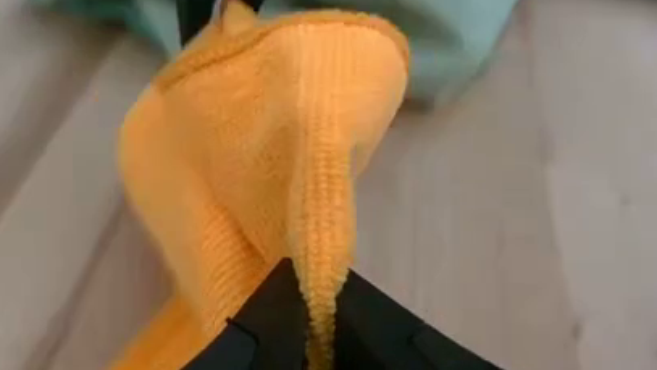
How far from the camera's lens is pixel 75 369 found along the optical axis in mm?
168

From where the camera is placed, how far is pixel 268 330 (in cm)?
7.1

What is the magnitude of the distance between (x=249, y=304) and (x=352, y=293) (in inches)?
0.69

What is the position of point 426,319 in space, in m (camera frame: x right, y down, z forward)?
(0.037, 0.052, 0.211)

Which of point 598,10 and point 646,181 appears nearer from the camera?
point 646,181

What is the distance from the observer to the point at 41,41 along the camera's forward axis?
0.879ft

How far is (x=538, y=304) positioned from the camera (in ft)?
0.741

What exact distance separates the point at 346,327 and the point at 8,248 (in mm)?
170

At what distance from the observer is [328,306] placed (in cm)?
8.6

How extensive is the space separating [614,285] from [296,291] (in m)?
0.200

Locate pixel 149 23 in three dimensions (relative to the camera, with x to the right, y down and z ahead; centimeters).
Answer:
(-9.6, -8.6, 26.9)

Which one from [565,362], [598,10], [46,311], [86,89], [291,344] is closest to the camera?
[291,344]

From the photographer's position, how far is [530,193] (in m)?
0.266

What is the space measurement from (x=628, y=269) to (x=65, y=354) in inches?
9.29

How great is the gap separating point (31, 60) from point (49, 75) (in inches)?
0.63

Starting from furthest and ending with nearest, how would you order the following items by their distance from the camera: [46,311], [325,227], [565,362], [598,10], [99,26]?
1. [598,10]
2. [99,26]
3. [565,362]
4. [46,311]
5. [325,227]

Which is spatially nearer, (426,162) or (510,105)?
(426,162)

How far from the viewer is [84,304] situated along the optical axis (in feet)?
0.600

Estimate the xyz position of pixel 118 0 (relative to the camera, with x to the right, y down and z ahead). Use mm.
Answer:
(-116, -102, 276)

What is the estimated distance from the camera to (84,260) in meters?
0.194

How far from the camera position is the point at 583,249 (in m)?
0.250

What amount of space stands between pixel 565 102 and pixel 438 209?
0.409ft

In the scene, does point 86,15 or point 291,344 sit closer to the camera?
point 291,344
